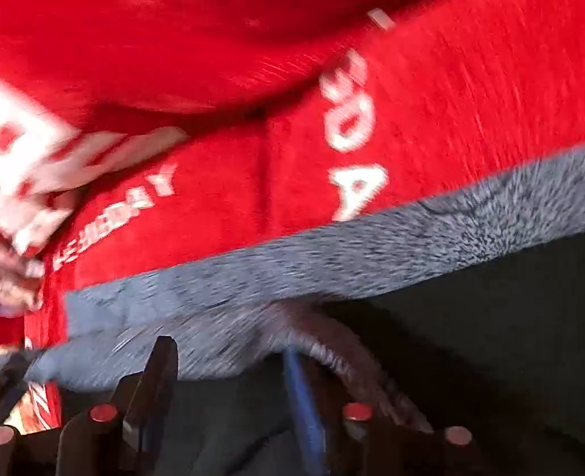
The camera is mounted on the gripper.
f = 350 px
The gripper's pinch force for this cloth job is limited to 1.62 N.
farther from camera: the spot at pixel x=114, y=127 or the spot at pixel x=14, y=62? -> the spot at pixel x=114, y=127
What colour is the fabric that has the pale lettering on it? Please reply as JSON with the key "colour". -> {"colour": "red"}
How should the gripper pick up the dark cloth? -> Pinch a raised fold gently between the fingers and lift slowly so the cloth doesn't snag or drag other fabric along.
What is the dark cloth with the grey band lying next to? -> Red fabric with pale lettering
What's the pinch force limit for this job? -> 1.62 N
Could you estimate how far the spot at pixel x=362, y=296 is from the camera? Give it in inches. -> 6.4 inches
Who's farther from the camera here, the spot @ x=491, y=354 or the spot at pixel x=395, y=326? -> the spot at pixel x=395, y=326
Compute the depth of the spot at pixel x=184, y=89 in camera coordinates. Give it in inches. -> 7.2 inches
